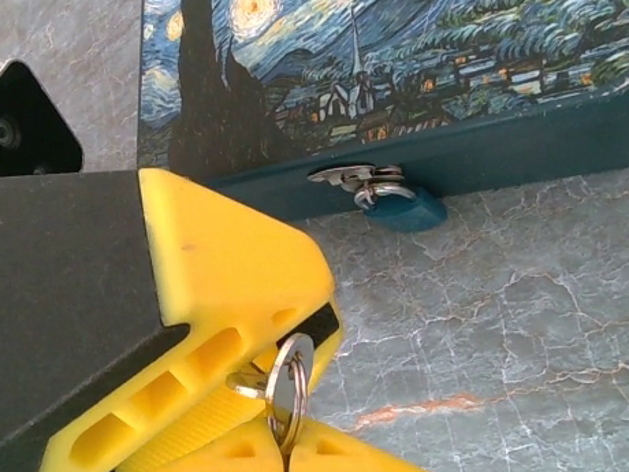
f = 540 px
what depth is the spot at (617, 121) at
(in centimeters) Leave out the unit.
13.8

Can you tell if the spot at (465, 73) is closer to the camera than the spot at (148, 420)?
no

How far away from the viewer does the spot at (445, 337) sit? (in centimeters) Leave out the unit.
21.0

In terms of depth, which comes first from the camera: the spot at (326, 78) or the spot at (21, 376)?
spot at (21, 376)

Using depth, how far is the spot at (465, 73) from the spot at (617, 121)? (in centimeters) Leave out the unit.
4.0

